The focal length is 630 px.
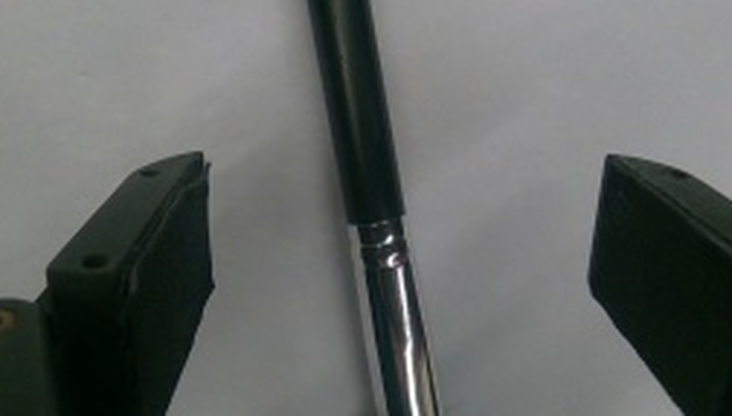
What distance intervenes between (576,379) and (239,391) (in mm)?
80

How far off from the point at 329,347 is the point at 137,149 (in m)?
0.059

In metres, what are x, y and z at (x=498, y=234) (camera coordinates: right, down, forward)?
(0.030, 0.006, 0.144)

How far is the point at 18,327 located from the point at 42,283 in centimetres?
6.7

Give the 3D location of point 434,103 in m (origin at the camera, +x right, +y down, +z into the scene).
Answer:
(0.014, -0.022, 0.136)

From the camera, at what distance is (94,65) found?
0.121m

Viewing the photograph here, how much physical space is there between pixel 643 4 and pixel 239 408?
0.127 meters

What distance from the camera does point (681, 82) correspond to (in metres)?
0.146

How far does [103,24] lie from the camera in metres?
0.120

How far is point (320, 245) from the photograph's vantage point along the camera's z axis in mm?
137

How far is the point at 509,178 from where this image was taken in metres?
0.142

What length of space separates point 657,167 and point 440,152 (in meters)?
0.050

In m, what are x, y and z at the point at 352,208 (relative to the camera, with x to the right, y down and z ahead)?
(-0.003, 0.000, 0.126)

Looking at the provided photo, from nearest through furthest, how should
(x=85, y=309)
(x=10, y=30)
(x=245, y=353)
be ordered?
1. (x=85, y=309)
2. (x=10, y=30)
3. (x=245, y=353)

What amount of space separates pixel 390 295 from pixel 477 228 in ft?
0.091

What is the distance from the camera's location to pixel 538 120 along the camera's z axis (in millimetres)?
141

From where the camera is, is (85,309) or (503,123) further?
(503,123)

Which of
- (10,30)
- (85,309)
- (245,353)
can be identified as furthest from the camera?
(245,353)

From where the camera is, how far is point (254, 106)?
129 millimetres

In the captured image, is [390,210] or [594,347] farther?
[594,347]

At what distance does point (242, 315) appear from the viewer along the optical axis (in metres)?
0.136

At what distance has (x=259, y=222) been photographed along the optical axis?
13.3 centimetres
